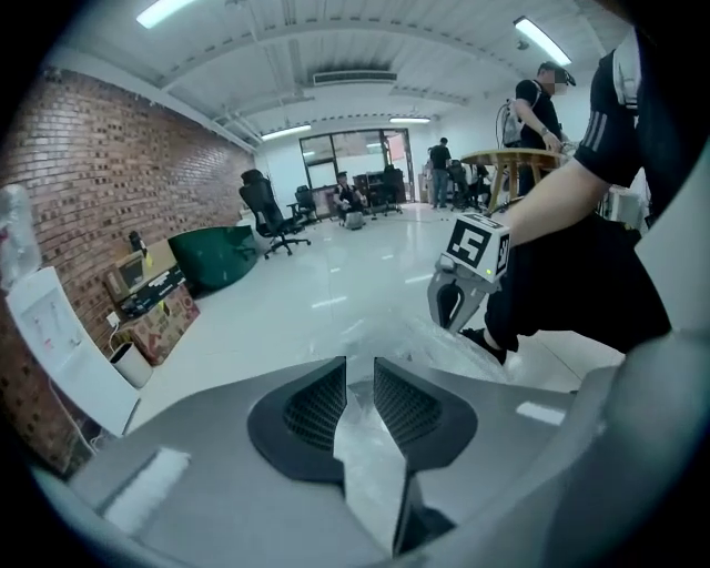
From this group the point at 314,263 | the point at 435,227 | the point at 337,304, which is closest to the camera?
the point at 337,304

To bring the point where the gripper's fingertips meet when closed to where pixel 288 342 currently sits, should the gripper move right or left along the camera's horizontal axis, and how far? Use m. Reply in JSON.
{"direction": "left", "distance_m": 0.346}

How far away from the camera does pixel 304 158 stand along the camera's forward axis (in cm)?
387.8

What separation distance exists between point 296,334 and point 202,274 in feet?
4.672

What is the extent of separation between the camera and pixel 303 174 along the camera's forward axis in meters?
4.070

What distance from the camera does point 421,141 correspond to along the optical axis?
3.981 meters

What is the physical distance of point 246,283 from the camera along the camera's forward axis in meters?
1.504

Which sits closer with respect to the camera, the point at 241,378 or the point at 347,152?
the point at 241,378

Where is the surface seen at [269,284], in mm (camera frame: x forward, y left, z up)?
(1392, 791, -61)

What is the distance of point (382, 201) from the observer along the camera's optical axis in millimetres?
3946

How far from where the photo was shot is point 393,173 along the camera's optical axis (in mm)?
3537

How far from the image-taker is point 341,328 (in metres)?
0.794

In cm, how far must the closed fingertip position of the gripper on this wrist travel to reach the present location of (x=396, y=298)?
85.4

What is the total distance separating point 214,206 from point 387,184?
3571 millimetres

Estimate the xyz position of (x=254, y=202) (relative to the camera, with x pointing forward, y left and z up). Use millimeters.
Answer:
(1727, 1237, 907)

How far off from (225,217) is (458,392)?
134.17 inches

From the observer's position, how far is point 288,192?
4.190 m

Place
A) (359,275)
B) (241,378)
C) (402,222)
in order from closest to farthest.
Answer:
(241,378) → (359,275) → (402,222)

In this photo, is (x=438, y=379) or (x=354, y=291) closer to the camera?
(x=438, y=379)

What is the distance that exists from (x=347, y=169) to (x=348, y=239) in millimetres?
3291

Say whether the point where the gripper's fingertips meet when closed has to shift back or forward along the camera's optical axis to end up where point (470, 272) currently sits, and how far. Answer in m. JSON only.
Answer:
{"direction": "forward", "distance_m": 0.099}

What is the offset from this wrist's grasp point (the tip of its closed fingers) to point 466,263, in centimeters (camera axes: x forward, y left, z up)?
(8.9, -13.7, 7.2)

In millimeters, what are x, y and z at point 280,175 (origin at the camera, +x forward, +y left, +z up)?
(3924, 2116, 2795)

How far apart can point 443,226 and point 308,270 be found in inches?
74.20

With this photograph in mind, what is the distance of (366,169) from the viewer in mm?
4392

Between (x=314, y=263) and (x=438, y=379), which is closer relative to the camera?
(x=438, y=379)

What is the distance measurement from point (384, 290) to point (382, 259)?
50.0 centimetres
